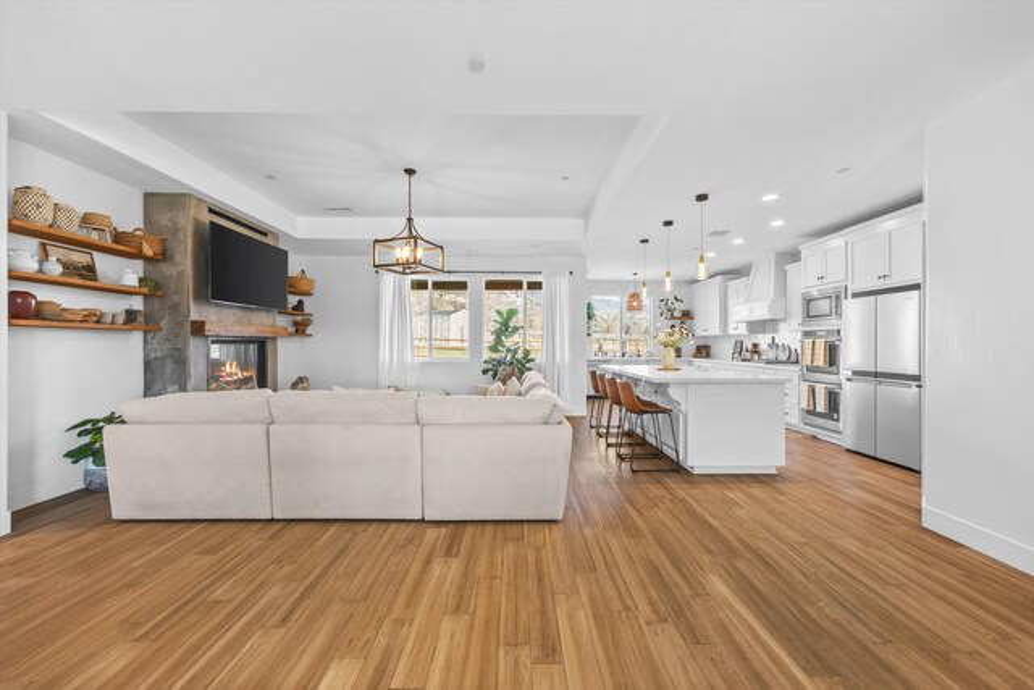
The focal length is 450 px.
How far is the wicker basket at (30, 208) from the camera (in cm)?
295.1
